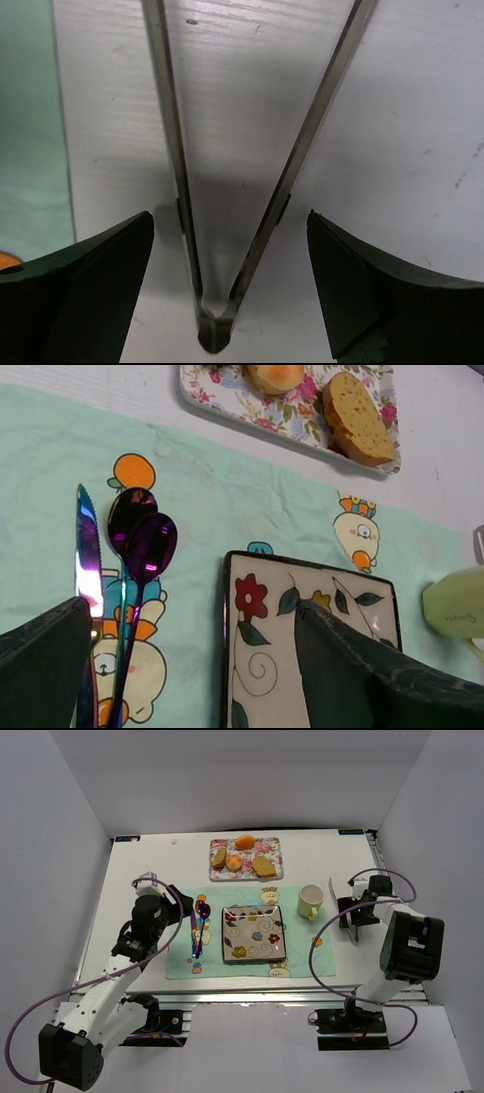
<question>What is the range offset of the green mat seen at (29, 457) behind the point at (315, 661) (centimetres)?</question>
<answer>Approx. 18.2 cm.</answer>
<question>The point at (80, 548) and the square plate seen at (309, 562): which of them is farther from the lens?</question>
<answer>The square plate seen at (309, 562).</answer>
<question>Less than 60 cm from the camera: is that where the point at (43, 535) is? Return a boolean.</question>
<answer>True</answer>
